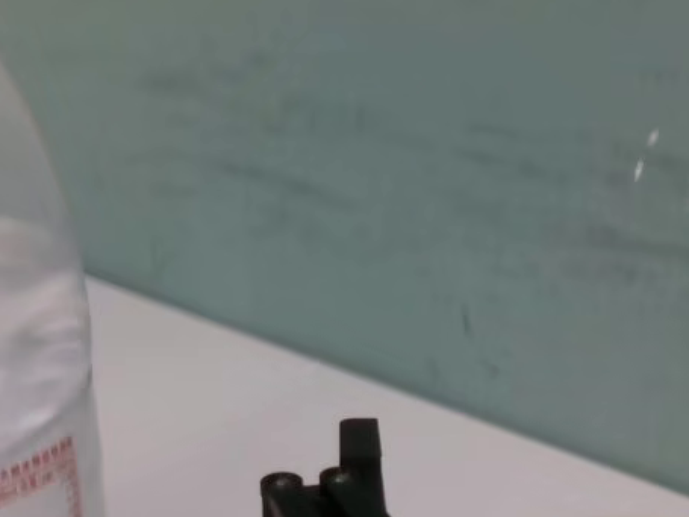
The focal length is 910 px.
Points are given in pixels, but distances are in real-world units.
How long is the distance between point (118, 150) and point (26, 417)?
0.481 metres

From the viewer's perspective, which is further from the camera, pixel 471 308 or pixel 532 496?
pixel 471 308

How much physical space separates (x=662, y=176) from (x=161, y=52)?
32.6 centimetres

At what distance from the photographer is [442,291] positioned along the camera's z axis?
45.4 centimetres

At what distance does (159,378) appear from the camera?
501 mm

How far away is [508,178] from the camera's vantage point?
16.26 inches

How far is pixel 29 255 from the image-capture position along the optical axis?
0.547 feet

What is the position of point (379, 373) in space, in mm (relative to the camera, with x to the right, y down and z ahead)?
(19, 63, 497)

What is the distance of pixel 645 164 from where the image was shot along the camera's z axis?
0.368 meters

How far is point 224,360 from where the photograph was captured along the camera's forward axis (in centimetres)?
52.4

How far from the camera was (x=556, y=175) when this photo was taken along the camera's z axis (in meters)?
0.396

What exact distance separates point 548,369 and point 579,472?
0.048 m

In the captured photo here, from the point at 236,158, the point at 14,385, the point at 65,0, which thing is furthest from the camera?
the point at 65,0

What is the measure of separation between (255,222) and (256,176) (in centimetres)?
2.8

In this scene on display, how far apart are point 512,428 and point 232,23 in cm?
26.7

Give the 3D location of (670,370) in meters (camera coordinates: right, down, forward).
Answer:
(0.134, 0.046, 0.379)

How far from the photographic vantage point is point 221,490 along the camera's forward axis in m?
0.387

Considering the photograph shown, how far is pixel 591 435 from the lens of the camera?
412 mm

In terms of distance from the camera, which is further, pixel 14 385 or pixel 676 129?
pixel 676 129

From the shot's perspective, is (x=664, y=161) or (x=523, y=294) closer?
(x=664, y=161)

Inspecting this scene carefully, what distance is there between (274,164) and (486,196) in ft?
0.473

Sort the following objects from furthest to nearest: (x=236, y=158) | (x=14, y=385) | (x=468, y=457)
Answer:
(x=236, y=158), (x=468, y=457), (x=14, y=385)

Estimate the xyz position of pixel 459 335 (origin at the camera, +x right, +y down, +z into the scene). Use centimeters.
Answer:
(5.7, 3.8, 45.3)
